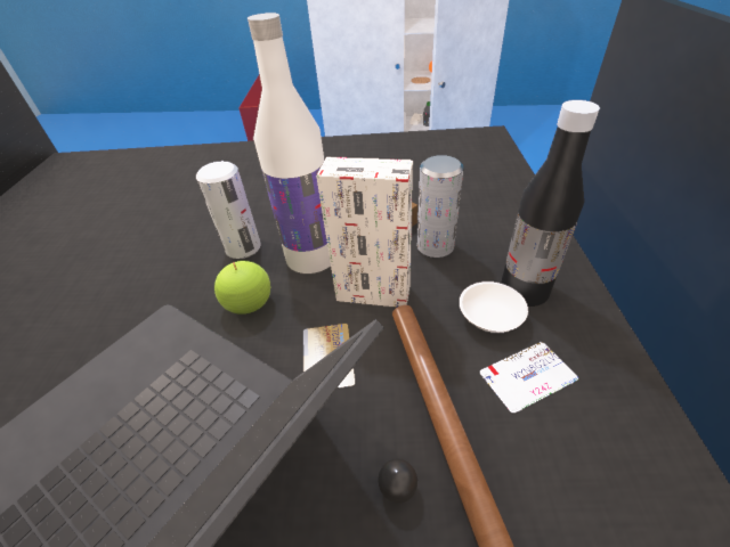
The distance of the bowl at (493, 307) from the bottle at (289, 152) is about 30.1 cm.
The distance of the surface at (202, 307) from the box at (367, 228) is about 25.5 cm.
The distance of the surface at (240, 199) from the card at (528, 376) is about 41.3 cm.
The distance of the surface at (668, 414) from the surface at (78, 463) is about 55.8 cm.
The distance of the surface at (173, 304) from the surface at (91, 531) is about 26.6 cm.
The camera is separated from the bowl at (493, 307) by 48.5 cm.
